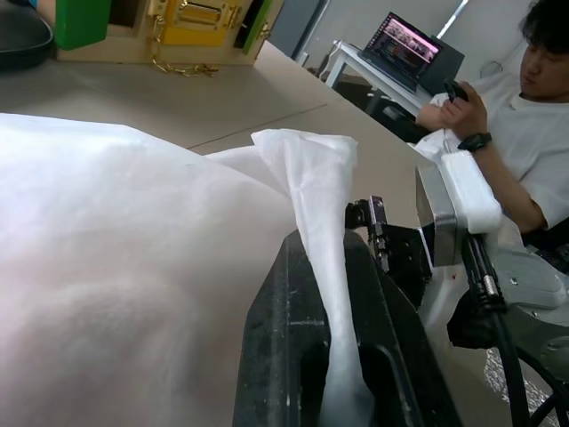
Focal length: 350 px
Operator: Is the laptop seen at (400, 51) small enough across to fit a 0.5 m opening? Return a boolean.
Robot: True
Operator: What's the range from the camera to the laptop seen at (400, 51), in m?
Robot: 1.28 m.
